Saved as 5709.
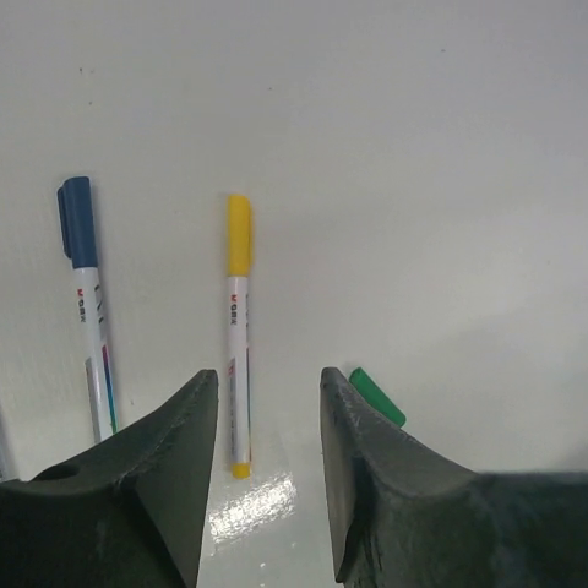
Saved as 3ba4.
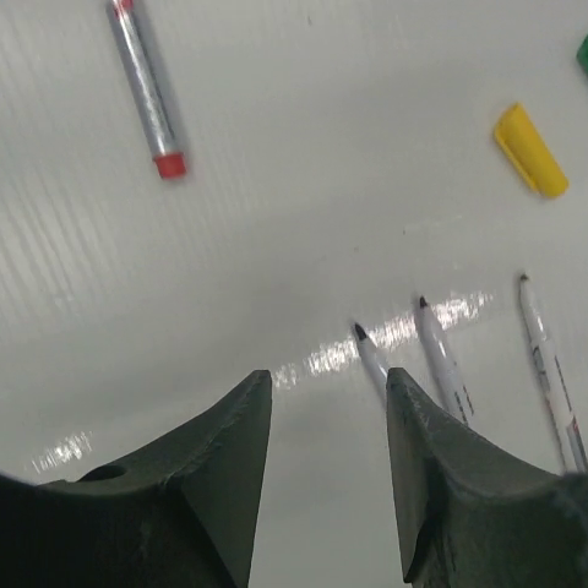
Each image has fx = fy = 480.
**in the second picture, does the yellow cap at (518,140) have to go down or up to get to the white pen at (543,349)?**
down

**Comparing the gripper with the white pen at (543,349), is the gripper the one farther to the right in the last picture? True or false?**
False

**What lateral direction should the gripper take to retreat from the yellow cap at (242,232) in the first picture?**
right

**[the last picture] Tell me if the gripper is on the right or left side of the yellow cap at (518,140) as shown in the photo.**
left

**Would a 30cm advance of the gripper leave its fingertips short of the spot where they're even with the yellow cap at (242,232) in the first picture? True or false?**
False

